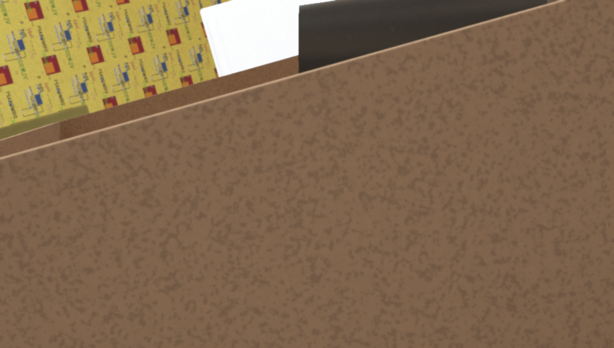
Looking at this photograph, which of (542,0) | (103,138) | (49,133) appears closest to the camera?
(103,138)

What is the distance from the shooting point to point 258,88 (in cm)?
12.4

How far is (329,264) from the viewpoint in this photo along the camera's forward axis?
0.127 metres

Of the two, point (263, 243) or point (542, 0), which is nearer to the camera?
point (263, 243)

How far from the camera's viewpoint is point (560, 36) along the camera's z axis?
0.413 feet

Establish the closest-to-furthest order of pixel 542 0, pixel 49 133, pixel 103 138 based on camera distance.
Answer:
pixel 103 138 < pixel 542 0 < pixel 49 133

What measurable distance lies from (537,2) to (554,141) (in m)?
0.238

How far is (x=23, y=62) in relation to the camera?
377.6 cm

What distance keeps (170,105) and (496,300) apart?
1.245ft

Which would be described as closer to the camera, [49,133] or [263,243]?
[263,243]

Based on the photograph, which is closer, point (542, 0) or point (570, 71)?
point (570, 71)

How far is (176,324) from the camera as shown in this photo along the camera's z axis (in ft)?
0.416

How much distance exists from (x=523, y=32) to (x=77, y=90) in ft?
13.084

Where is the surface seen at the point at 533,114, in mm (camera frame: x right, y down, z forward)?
(32, -9, 127)

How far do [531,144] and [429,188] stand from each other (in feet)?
0.052

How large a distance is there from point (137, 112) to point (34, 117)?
3472 mm

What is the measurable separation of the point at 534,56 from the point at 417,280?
3.6 cm

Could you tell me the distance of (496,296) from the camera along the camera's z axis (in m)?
0.130

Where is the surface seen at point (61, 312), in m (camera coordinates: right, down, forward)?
(-0.035, 0.020, 0.125)

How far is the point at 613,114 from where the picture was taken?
0.419 feet

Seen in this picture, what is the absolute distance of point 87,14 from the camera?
4.040m

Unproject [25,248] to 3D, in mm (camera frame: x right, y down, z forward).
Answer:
(-39, 10, 124)

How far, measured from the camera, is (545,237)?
0.424 feet
